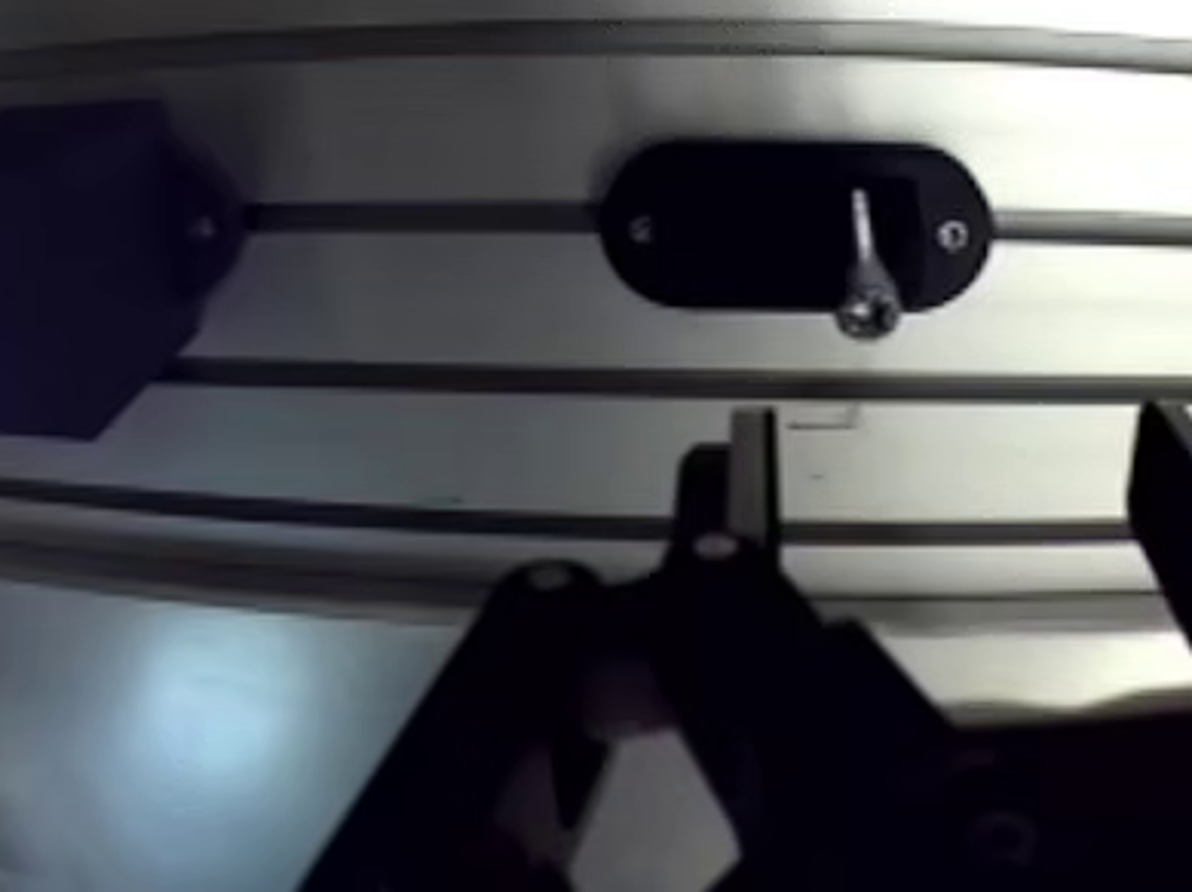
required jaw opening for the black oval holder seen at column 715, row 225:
4.5 centimeters
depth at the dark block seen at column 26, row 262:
25.0 centimeters
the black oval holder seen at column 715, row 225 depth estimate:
30.8 centimeters
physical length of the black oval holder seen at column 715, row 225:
10.6 centimeters
